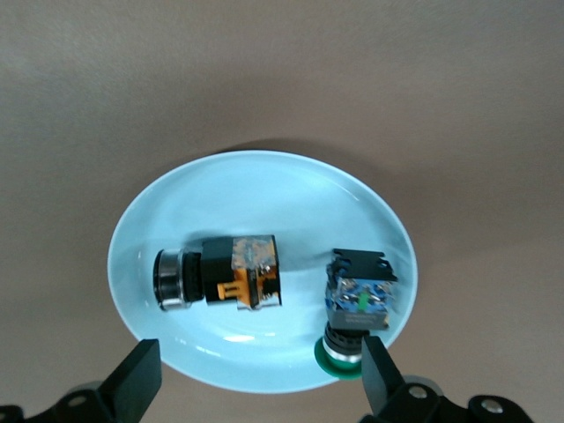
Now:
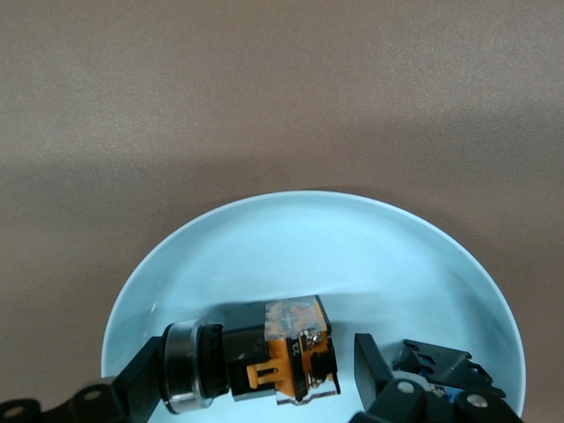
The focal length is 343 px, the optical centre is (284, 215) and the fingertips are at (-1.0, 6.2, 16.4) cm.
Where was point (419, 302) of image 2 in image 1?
[342, 222]
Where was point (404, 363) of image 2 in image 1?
[332, 265]
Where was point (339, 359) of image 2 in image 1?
[283, 278]
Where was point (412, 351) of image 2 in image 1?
[337, 256]
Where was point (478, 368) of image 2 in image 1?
[386, 263]
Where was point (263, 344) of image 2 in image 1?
[230, 271]
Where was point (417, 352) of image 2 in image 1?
[340, 257]
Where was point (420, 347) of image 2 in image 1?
[344, 253]
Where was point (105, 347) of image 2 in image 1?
[110, 273]
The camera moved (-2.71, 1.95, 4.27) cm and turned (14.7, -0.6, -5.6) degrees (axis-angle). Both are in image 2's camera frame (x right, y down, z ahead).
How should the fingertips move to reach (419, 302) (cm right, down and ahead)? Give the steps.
In image 1: (342, 222)
Lens distortion: small
Without the rotation = (342, 222) rotated by (-14.7, 0.6, 5.6) degrees = (343, 319)
Shift in x = 343 − 419 = -76 px
Pixels from centre = 343 − 284 = 59 px
Depth = (focal length × move right − pixels from centre × move ahead) ÷ shift = (343 × (-2.71) − 59 × 4.27) ÷ (-76) = (-929.53 − 251.93) ÷ (-76) = -1181.46 ÷ (-76) = 15.5 cm
Right of the camera = (x − centre x) × depth ÷ focal length = (419 − 284) × 15.5 ÷ 343 = 6.1 cm
Down from the camera = (y − centre y) × depth ÷ focal length = (302 − 215) × 15.5 ÷ 343 = 3.9 cm
From the fingertips = (right, down, depth) − fingertips = (6.1, 3.9, 15.5) − (-1.0, 6.2, 16.4) = (7.1, -2.3, -0.9) cm
Would closing now pinch that exact spot? no
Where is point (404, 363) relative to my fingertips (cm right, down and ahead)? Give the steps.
In image 1: (332, 265)
Lens distortion: small
Without the rotation = (332, 265) rotated by (-14.7, 0.6, 5.6) degrees = (329, 366)
Shift in x = 329 − 404 = -75 px
Pixels from centre = 329 − 284 = 45 px
Depth = (focal length × move right − pixels from centre × move ahead) ÷ shift = (343 × (-2.71) − 45 × 4.27) ÷ (-75) = (-929.53 − 192.15) ÷ (-75) = -1121.68 ÷ (-75) = 15.0 cm
Right of the camera = (x − centre x) × depth ÷ focal length = (404 − 284) × 15.0 ÷ 343 = 5.2 cm
Down from the camera = (y − centre y) × depth ÷ focal length = (363 − 215) × 15.0 ÷ 343 = 6.5 cm
From the fingertips = (right, down, depth) − fingertips = (5.2, 6.5, 15.0) − (-1.0, 6.2, 16.4) = (6.2, 0.3, -1.4) cm
Would closing now pinch that exact spot? no
